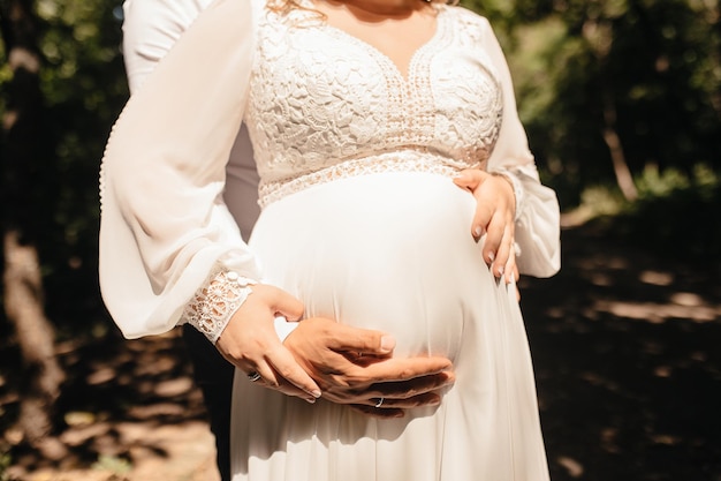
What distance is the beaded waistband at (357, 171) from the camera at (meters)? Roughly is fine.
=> approx. 1.20m
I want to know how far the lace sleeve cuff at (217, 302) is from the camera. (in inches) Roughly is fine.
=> approx. 45in
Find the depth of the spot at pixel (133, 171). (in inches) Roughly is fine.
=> approx. 45in
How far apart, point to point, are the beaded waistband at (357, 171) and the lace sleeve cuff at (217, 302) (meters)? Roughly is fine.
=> approx. 0.24m
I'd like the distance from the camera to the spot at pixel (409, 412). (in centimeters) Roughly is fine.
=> approx. 120cm
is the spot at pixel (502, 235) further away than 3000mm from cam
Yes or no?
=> no
